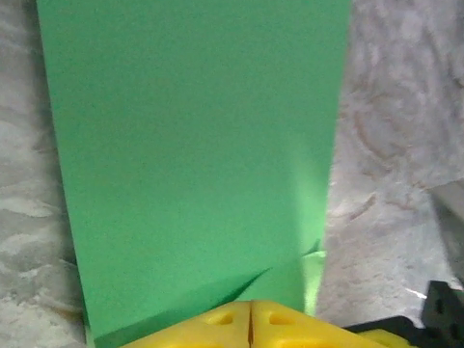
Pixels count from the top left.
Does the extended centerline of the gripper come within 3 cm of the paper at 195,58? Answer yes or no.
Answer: no
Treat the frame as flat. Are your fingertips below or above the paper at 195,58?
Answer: In the frame, the fingertips are below the paper at 195,58.
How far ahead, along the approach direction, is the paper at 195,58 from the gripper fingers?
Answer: Around 3.8 cm to go.
